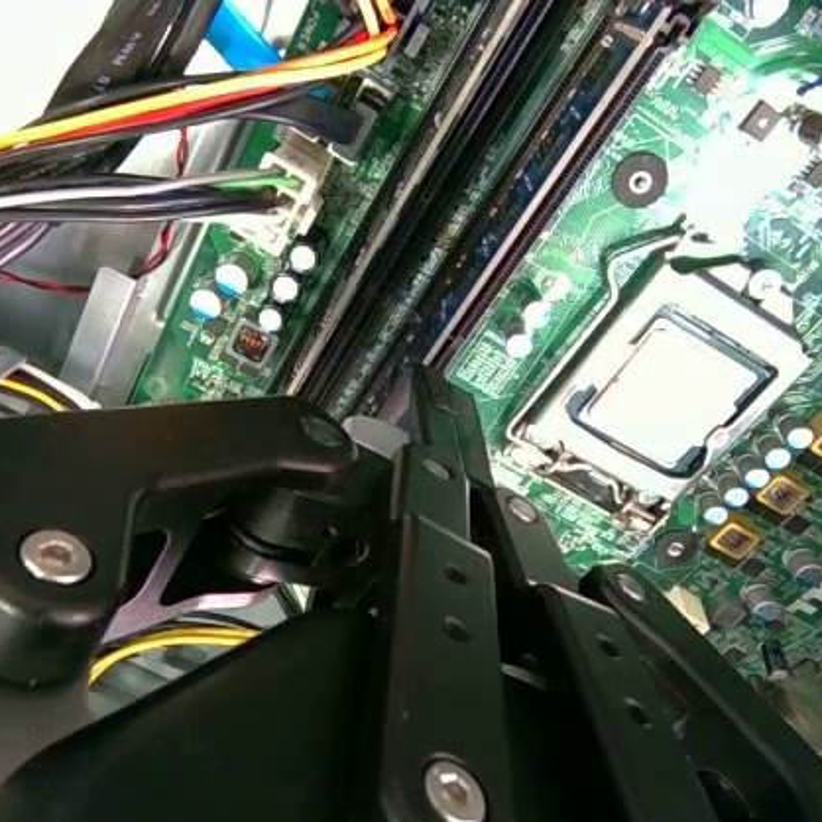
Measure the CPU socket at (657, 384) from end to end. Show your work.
True size ≈ 7.3 cm
Endpoints: (558, 484), (768, 274)
Size in pixels = sqrt((768 - 558)^2 + (484 - 274)^2) = 297 px
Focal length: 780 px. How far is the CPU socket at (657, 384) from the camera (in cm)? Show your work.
Depth = focal length * true size / size in pixels = 780 * 7.3 / 297 = 19.2 cm
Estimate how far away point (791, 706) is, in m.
0.24
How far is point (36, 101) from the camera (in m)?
0.19
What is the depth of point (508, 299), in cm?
19.0
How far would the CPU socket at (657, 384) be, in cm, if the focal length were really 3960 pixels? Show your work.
Depth = focal length * true size / size in pixels = 3960 * 7.3 / 297 = 97.3 cm
